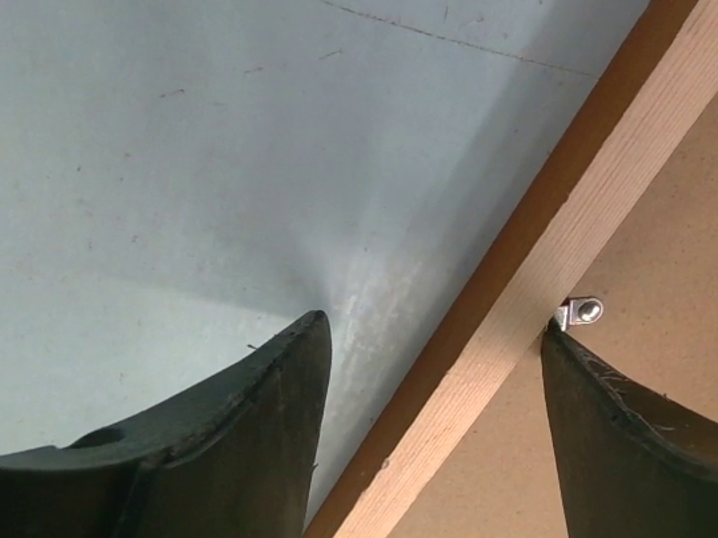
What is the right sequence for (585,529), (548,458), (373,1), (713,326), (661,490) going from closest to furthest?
(661,490) < (585,529) < (373,1) < (713,326) < (548,458)

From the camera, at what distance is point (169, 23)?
0.124 metres

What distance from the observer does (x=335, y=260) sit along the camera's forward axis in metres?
0.148

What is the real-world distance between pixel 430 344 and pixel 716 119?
9.0cm

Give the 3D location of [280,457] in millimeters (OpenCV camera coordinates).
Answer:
(-14, 34, 107)

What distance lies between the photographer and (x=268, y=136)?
0.440ft

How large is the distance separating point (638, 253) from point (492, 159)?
0.044 meters

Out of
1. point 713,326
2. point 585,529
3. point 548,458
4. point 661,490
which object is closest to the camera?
point 661,490

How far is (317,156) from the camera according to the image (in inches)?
5.35

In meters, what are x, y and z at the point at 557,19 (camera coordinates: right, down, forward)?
(0.043, -0.054, 0.120)

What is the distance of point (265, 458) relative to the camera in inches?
3.88

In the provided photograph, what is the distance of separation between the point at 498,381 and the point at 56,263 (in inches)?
4.44

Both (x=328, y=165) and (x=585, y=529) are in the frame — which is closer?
(x=585, y=529)

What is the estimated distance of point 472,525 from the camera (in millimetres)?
181

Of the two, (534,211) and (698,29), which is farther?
(534,211)

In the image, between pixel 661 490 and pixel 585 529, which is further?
pixel 585 529

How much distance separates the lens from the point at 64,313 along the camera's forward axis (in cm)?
15.7

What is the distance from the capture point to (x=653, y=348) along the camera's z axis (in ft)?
0.484

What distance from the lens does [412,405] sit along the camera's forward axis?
0.152 meters

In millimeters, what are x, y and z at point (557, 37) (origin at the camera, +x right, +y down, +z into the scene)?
(44, -51, 122)

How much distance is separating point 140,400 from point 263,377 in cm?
7.5

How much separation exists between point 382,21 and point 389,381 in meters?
0.096

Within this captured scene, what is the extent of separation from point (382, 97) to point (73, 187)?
7.4cm
